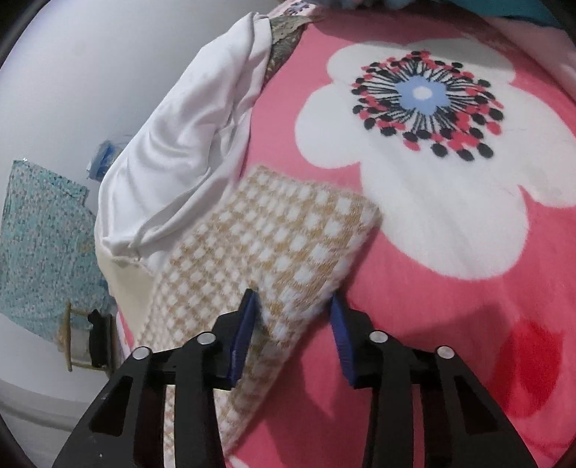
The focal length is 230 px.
Operator: How far are point column 318, row 121 and the pink floral blanket located at column 456, row 300 from each other? Reply in plain English.
Robot: The actual distance between point column 318, row 121 and the pink floral blanket located at column 456, row 300 is close to 5.8 in.
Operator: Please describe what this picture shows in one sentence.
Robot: Two dark gripper fingers with rounded tips reach towards a beige-and-white checked fabric item lying on a pink floral cloth, with a white cloth and other fabrics nearby.
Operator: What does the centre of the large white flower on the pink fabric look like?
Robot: It has a pale blue centre ringed by dark lines and red and black dots.
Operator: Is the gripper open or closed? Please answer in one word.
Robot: Open
